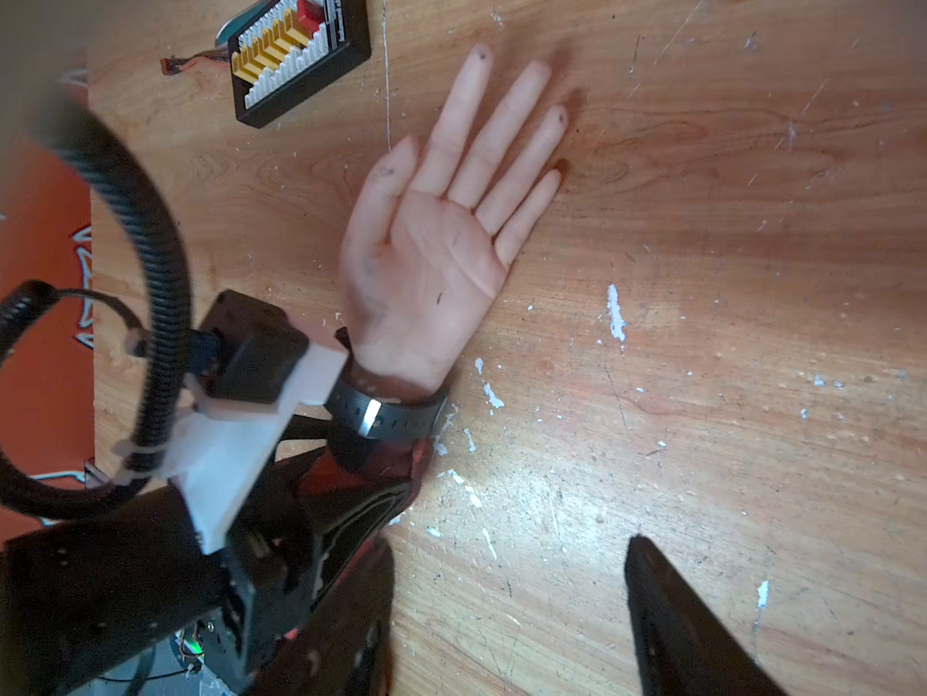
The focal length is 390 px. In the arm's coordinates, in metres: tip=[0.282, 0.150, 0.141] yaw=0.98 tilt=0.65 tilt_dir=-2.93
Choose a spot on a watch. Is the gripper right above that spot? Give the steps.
Watch: pixel (393, 415)
Spot straight below the gripper: (627, 436)
Error right in the image ≈ -0.124 m
Error up in the image ≈ 0.005 m
Image right, in the arm's axes = (cos(yaw), sin(yaw)) = (cos(0.98), sin(0.98)) = (0.557, 0.830)
Image up, in the arm's axes = (-sin(yaw), cos(yaw)) = (-0.830, 0.557)
Move = error right × image right + error up × image up = -0.124 × (0.557, 0.830) + 0.005 × (-0.830, 0.557) = (-0.073, -0.100) m
Target = tip + move = (0.282, 0.150) + (-0.073, -0.100) = (0.209, 0.050) m
Length of the move = √((-0.073)² + (-0.100)²) = 0.124 m
Lined up (within 0.02 m)? 0.124 ≥ 0.02, so no
